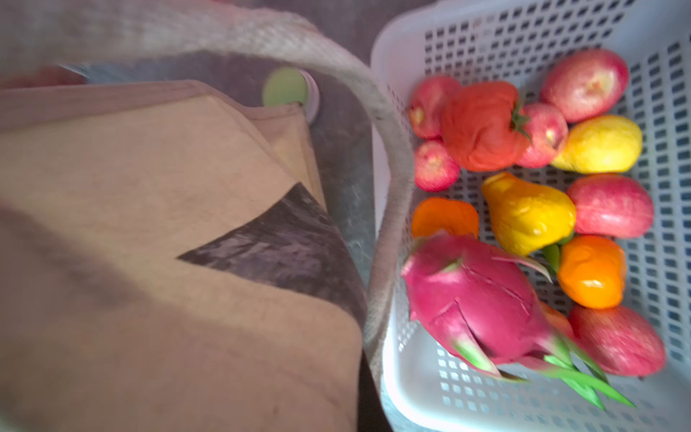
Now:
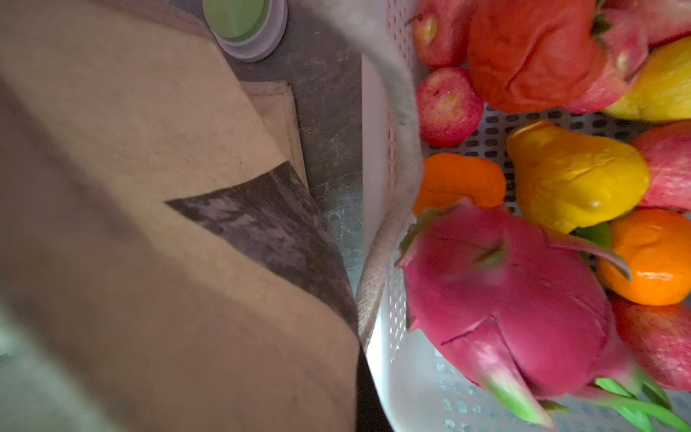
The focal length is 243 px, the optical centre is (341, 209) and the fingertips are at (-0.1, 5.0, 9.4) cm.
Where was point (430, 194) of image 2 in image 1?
[423, 227]
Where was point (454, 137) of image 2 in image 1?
[440, 186]
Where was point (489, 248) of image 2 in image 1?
[452, 259]
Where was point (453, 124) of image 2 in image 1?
[438, 178]
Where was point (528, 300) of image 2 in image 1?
[476, 291]
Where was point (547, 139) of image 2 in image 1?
[506, 186]
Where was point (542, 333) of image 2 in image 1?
[486, 311]
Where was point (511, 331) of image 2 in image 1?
[467, 310]
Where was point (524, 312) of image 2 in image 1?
[475, 298]
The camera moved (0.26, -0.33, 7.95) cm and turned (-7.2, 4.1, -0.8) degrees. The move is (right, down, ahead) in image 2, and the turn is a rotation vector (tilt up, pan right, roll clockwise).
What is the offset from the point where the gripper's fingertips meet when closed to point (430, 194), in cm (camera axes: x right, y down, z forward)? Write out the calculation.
Match in image 1: (423, 227)
Lens distortion: small
Corrected for the turn = (423, 227) rotated by (7.2, -4.1, 0.8) degrees = (404, 197)
Shift in x = 404 - 430 = -26 px
Pixels from centre = 404 - 341 = 63 px
Depth = (focal length * move right - pixels from centre * move ahead) / shift = (243 * 0.26 - 63 * 7.95) / (-26) = (63.18 - 500.85) / (-26) = -437.67 / (-26) = 16.8 cm
Right of the camera = (x - centre x) * depth / focal length = (430 - 341) * 16.8 / 243 = 6.2 cm
Down from the camera = (y - centre y) * depth / focal length = (194 - 209) * 16.8 / 243 = -1.0 cm
From the fingertips = (right, down, depth) - fingertips = (6.2, -1.0, 16.8) - (-0.1, 5.0, 9.4) = (6.3, -6.0, 7.4) cm
Would closing now pinch that exact spot? no
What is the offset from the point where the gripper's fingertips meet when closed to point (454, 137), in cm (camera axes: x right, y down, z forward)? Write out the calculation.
Match in image 1: (440, 186)
Lens distortion: small
Corrected for the turn = (440, 186) rotated by (7.2, -4.1, 0.8) degrees = (422, 157)
Shift in x = 422 - 454 = -32 px
Pixels from centre = 422 - 341 = 81 px
Depth = (focal length * move right - pixels from centre * move ahead) / shift = (243 * 0.26 - 81 * 7.95) / (-32) = (63.18 - 643.95) / (-32) = -580.77 / (-32) = 18.1 cm
Right of the camera ≈ 8.5 cm
Down from the camera ≈ -5.1 cm
From the fingertips = (right, down, depth) - fingertips = (8.5, -5.1, 18.1) - (-0.1, 5.0, 9.4) = (8.6, -10.1, 8.7) cm
Would closing now pinch that exact spot? no
